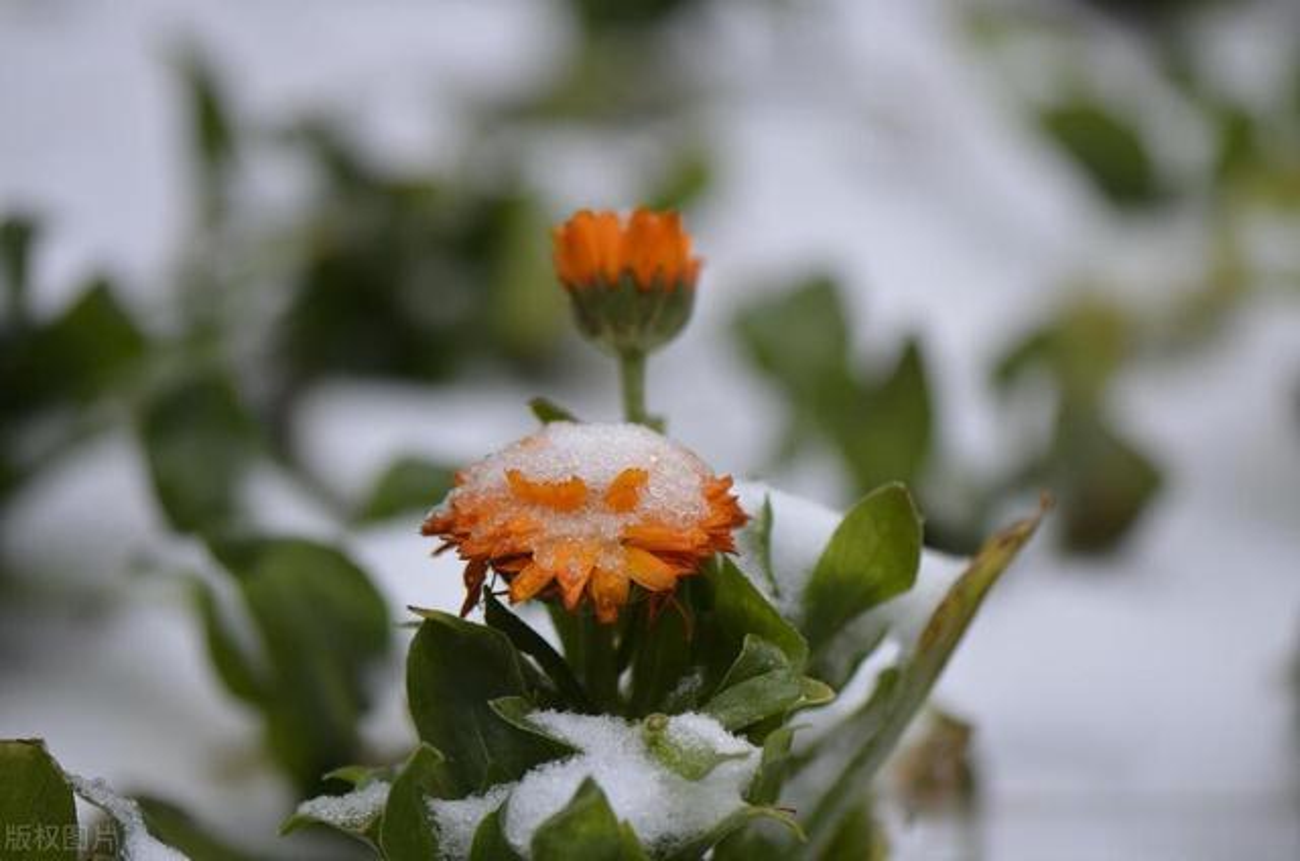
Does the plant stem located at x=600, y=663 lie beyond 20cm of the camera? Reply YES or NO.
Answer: YES
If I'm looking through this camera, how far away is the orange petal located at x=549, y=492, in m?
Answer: That's 0.359m.
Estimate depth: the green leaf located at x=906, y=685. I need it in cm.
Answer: 41.4cm, roughly.
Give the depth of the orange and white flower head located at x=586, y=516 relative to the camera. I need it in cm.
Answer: 36.0cm.
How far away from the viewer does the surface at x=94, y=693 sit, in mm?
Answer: 512mm, roughly.
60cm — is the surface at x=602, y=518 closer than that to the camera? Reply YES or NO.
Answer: YES
